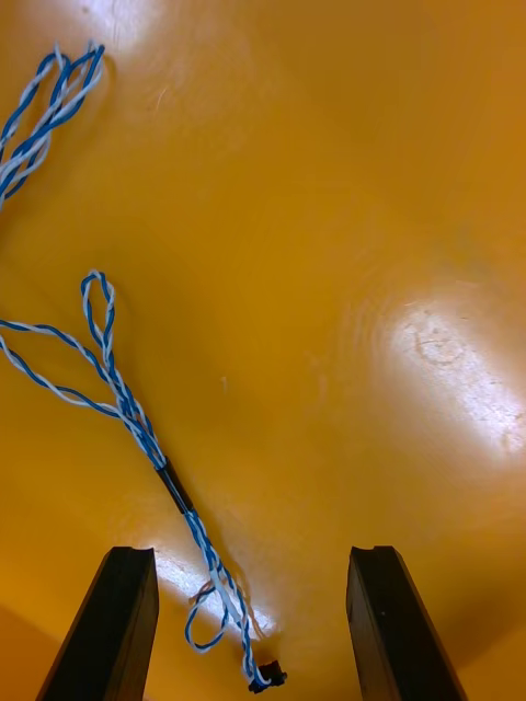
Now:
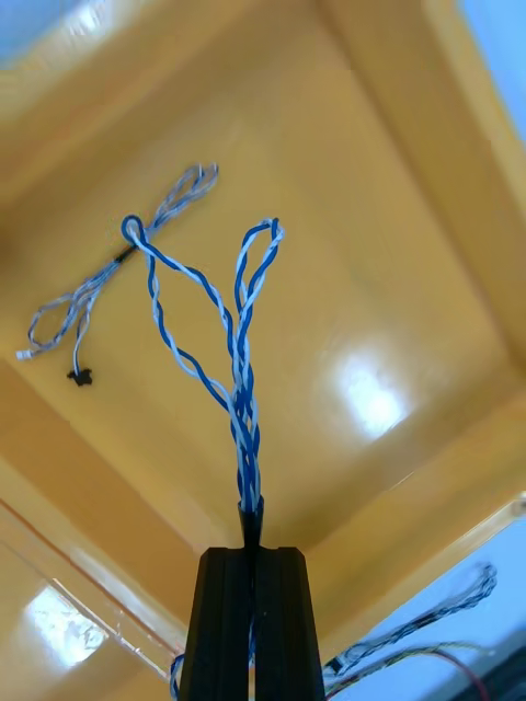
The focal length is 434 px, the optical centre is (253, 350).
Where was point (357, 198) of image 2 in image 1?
[444, 69]
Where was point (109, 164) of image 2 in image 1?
out of view
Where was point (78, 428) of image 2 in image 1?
out of view
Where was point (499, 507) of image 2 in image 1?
out of view
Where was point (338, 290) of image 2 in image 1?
[412, 284]
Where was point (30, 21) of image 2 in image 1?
out of view
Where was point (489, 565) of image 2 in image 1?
out of view
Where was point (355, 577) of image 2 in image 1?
out of view
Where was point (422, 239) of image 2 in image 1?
out of view
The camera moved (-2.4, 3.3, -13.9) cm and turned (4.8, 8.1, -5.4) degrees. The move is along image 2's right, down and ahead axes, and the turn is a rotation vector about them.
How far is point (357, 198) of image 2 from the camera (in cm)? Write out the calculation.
Match in image 1: (444, 69)
Lens distortion: small
With the camera's turn undone = (444, 69) rotated by (-4.8, -8.1, 5.4) degrees = (389, 145)
Parallax in y = 145 - 198 = -53 px
Pixels from centre = 145 - 350 = -205 px
Depth = (focal length × move down - pixels from centre × move ahead) / parallax = (434 × 3.3 - (-205) × (-13.9)) / (-53) = (1432.2 - 2849.5) / (-53) = -1417.3 / (-53) = 26.7 cm
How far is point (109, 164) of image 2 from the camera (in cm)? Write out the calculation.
Match in image 1: out of view, so can't triangulate
Estimated depth ≈ 23.8 cm
